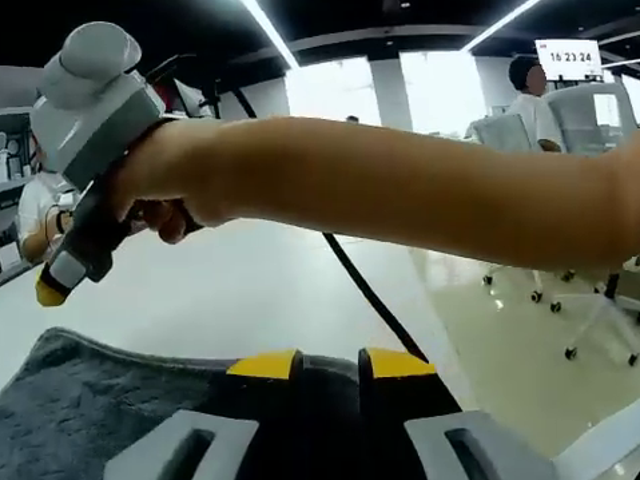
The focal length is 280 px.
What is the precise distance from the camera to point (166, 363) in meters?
0.174

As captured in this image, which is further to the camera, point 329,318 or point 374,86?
point 374,86

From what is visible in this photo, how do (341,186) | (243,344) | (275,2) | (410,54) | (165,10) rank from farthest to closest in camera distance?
(410,54)
(275,2)
(165,10)
(243,344)
(341,186)

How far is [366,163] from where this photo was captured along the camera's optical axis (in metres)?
0.109

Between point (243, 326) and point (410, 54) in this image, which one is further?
point (410, 54)

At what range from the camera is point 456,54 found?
432.8 cm

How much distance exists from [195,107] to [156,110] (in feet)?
5.846

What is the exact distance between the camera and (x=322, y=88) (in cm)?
488.4

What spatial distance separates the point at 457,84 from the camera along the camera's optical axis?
177.52 inches

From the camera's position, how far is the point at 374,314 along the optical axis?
206 millimetres

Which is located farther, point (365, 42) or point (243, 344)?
point (365, 42)

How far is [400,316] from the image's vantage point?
0.641 feet

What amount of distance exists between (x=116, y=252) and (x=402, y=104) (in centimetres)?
542.7

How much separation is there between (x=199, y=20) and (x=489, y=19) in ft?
15.489

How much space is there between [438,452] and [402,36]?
5.746m

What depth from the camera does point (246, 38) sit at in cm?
333.1

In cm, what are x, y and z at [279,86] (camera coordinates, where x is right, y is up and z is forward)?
(-79.9, 297.0, 489.9)

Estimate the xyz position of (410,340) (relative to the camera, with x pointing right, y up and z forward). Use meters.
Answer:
(0.056, -0.064, 0.164)

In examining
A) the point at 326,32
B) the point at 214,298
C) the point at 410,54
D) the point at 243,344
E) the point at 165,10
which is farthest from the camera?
the point at 410,54

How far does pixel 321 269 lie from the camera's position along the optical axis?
305mm

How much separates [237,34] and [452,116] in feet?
13.533

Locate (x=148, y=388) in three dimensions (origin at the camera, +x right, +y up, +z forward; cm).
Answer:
(-11.2, -9.8, 14.2)

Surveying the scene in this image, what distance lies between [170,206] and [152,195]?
0.106 ft
